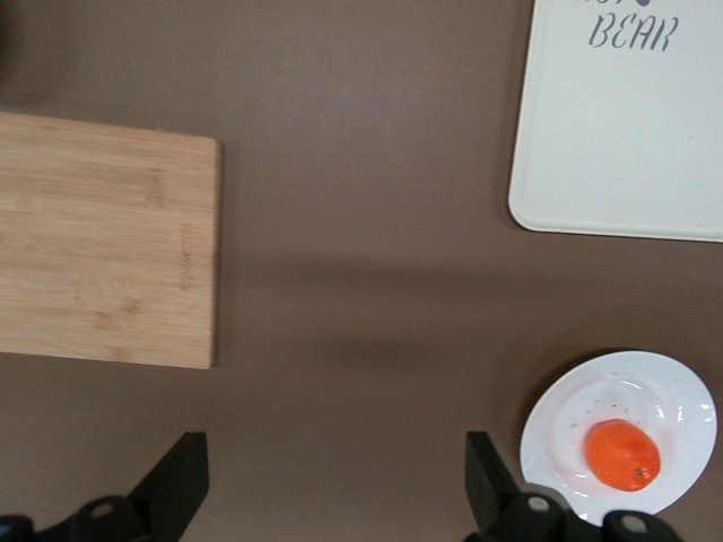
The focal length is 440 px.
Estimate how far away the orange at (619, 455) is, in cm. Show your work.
True span: about 7.1 cm
Opposite edges: (597, 478), (643, 433)
Span in pixels = sqrt((643 - 597)^2 + (478 - 433)^2) = 64 px
Depth = focal length * true span / span in pixels = 440 * 7.1 / 64 = 48.8 cm
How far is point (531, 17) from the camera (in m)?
0.413
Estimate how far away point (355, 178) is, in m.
0.439
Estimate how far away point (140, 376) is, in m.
0.475
